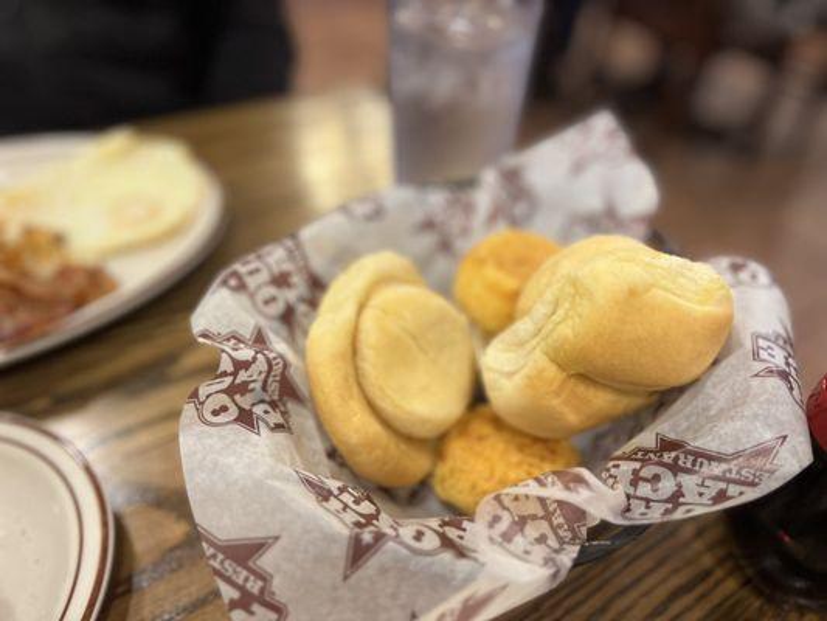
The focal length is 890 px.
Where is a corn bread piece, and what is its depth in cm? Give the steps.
Pixel: (492, 458)
Endpoints: (435, 469), (573, 446)
Size in pixels = √((573 - 435)² + (469 - 446)²) = 140 px
Physical size ≈ 5.7 cm
Depth = focal length × physical size / size in pixels = 890 × 5.7 / 140 = 36.2 cm
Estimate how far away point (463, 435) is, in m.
0.38
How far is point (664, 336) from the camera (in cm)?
32.4
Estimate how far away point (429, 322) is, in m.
0.38
